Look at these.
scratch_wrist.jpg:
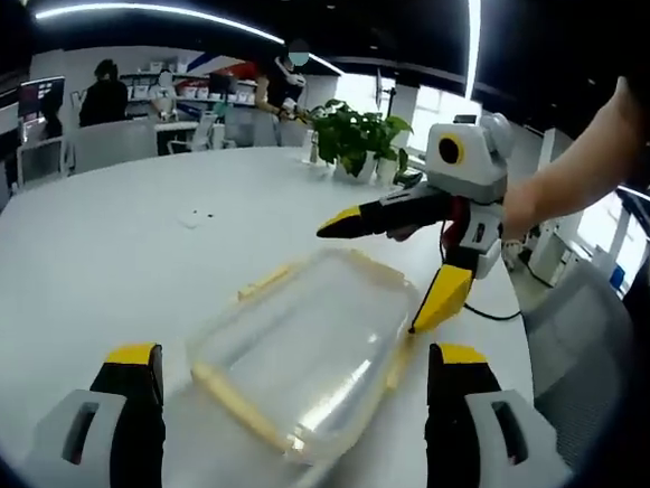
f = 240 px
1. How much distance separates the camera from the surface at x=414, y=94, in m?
4.528 metres
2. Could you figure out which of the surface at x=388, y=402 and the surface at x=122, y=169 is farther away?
the surface at x=122, y=169
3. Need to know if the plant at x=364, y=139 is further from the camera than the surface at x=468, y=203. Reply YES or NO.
YES
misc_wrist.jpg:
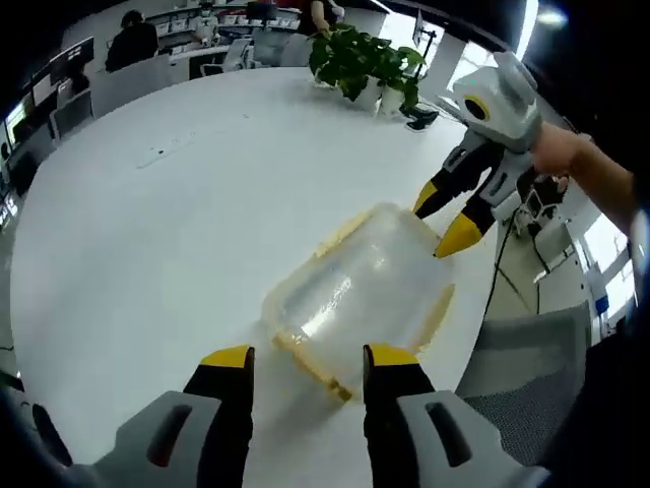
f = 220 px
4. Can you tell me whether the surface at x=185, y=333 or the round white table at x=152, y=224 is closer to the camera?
the surface at x=185, y=333
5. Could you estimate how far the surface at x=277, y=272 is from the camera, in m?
0.225 metres
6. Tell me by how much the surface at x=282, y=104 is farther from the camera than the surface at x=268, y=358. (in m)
0.309 metres
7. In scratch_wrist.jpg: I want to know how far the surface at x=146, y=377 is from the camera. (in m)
0.060 metres
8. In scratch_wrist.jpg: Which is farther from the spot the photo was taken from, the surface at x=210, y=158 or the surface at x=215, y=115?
the surface at x=215, y=115
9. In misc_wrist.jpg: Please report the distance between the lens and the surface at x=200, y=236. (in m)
0.227 metres
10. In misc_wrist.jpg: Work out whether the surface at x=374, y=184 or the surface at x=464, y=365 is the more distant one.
the surface at x=374, y=184
